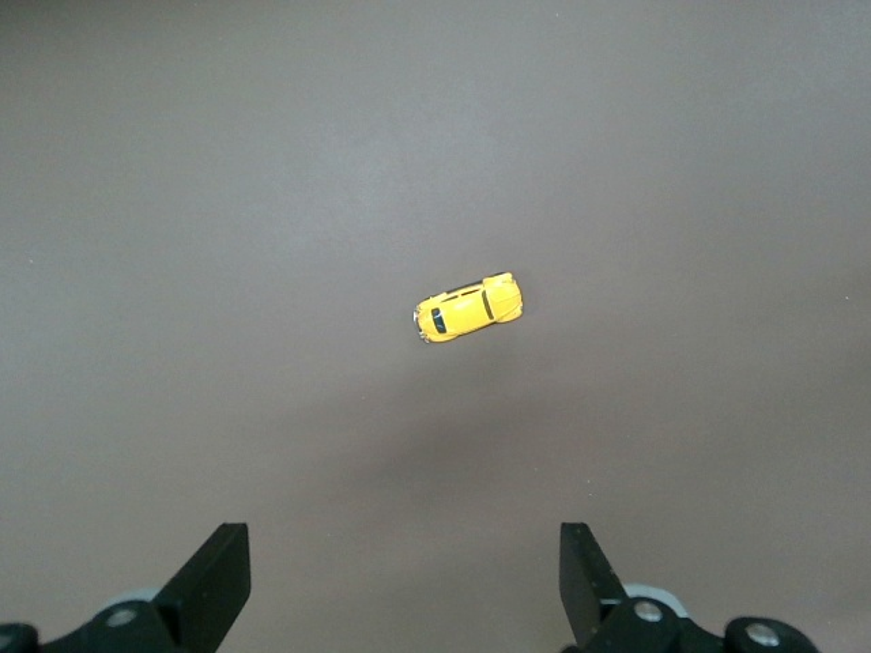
<question>I need to line up with the car. How far sideways?</question>
<answer>That's 37 millimetres right.</answer>
<question>In the end effector frame, what up/down move lines me up with the car?</question>
<answer>The car is 52 millimetres up.</answer>
<question>remaining fingertip advance to the car?</question>
<answer>About 356 millimetres along the axis.</answer>
